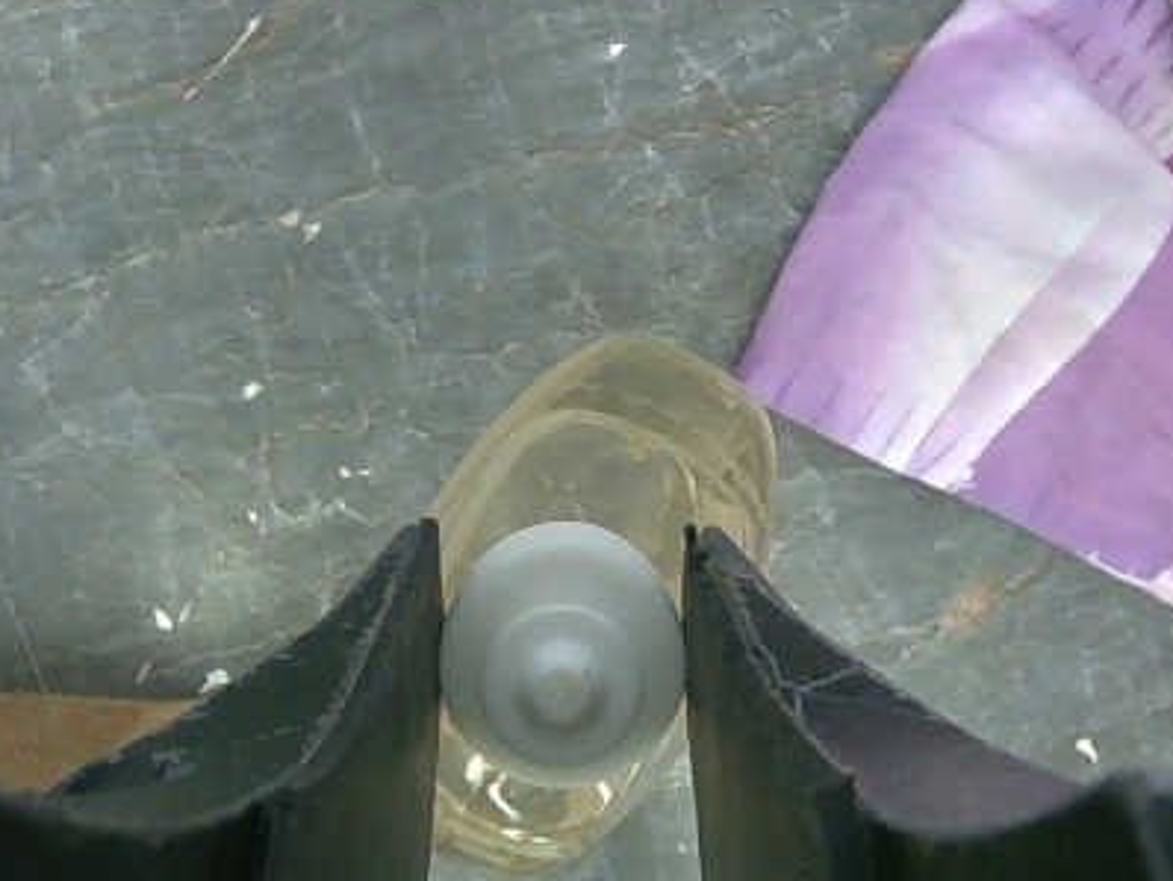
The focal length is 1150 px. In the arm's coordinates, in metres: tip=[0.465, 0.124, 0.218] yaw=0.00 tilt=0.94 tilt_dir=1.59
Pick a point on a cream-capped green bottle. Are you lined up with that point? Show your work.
Cream-capped green bottle: pixel (596, 632)
Spot straight below the gripper: (566, 566)
Gap right in the image ≈ 0.004 m
Gap up in the image ≈ -0.006 m
Image right, in the arm's axes = (cos(yaw), sin(yaw)) = (cos(0.00), sin(0.00)) = (1.000, 0.000)
Image up, in the arm's axes = (-sin(yaw), cos(yaw)) = (0.000, 1.000)
Move = gap right × image right + gap up × image up = 0.004 × (1.000, 0.000) + (-0.006) × (0.000, 1.000) = (0.004, -0.006) m
Goal = tip + move = (0.465, 0.124) + (0.004, -0.006) = (0.469, 0.118) m
Distance to move = √(0.004² + (-0.006)²) = 0.007 m
Lined up (within 0.02 m)? 0.007 < 0.02, so yes
